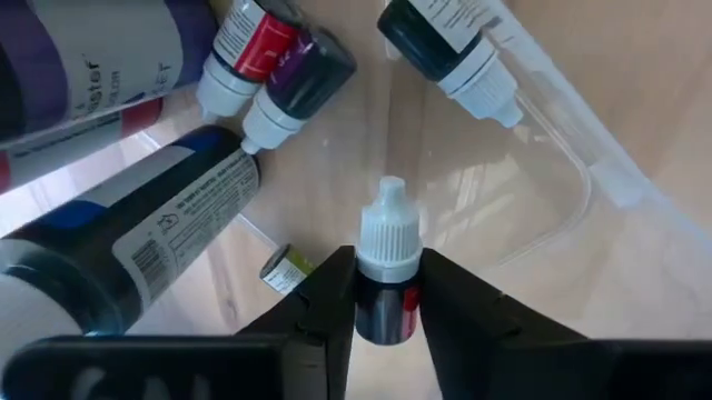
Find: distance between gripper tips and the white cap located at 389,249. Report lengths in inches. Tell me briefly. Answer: Right now, the white cap located at 389,249 is 1 in from the gripper tips.
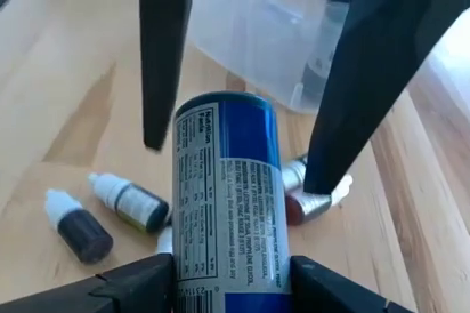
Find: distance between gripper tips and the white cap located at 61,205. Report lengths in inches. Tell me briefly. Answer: Right now, the white cap located at 61,205 is 5 in from the gripper tips.
